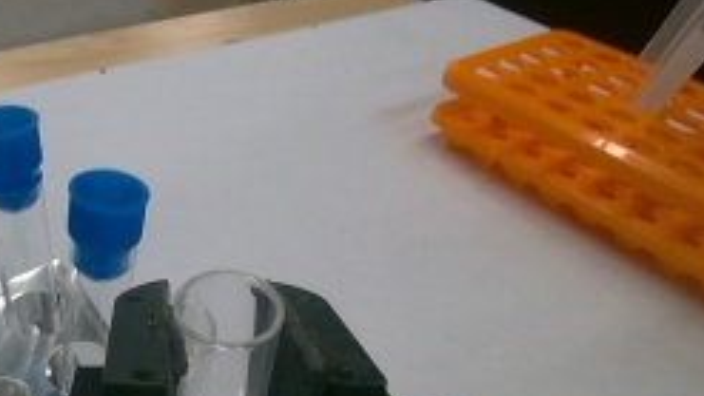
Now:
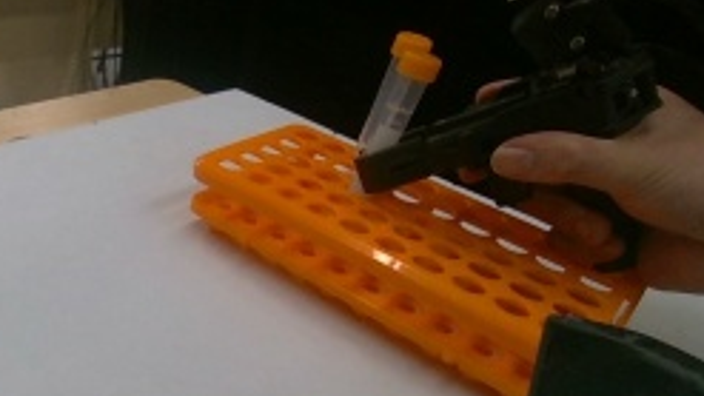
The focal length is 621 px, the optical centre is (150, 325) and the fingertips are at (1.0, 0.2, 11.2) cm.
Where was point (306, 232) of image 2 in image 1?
[577, 149]
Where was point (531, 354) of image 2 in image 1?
out of view
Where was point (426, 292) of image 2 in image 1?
out of view
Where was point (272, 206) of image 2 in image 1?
[536, 119]
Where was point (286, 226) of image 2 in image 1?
[548, 142]
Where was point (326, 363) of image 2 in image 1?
[585, 293]
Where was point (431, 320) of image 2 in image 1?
out of view
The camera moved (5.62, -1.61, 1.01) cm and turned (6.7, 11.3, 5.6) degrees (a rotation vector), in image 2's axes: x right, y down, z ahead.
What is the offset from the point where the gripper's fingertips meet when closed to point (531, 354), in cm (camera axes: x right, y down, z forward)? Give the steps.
Match in image 1: out of view, so can't triangulate
Depth ≈ 28.8 cm
Right of the camera = (x - centre x) * depth / focal length = (531 - 150) * 28.8 / 621 = 17.7 cm
Down from the camera = (y - centre y) * depth / focal length = (354 - 325) * 28.8 / 621 = 1.3 cm
Offset = (right, down, depth) - fingertips = (17.7, 1.3, 28.8) - (1.0, 0.2, 11.2) = (16.7, 1.1, 17.6) cm
Between the fingers? no
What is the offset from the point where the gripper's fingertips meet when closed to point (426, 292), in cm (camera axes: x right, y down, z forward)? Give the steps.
Match in image 1: out of view, so can't triangulate
Depth ≈ 31.3 cm
Right of the camera = (x - centre x) * depth / focal length = (426 - 150) * 31.3 / 621 = 13.9 cm
Down from the camera = (y - centre y) * depth / focal length = (292 - 325) * 31.3 / 621 = -1.7 cm
Offset = (right, down, depth) - fingertips = (13.9, -1.7, 31.3) - (1.0, 0.2, 11.2) = (12.9, -1.9, 20.1) cm
Between the fingers? no
